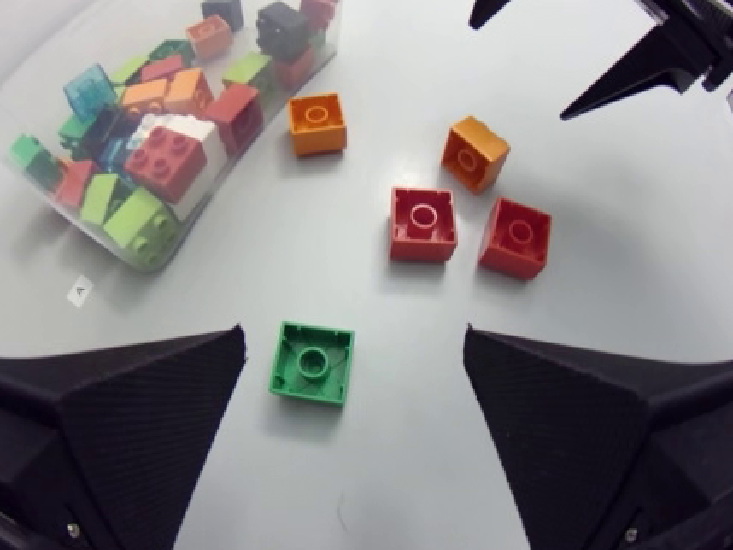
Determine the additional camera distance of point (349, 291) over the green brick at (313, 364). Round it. Approximately 3 centimetres.
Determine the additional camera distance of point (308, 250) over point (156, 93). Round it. Approximately 7 centimetres.
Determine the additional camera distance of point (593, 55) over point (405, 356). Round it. Approximately 11 centimetres.
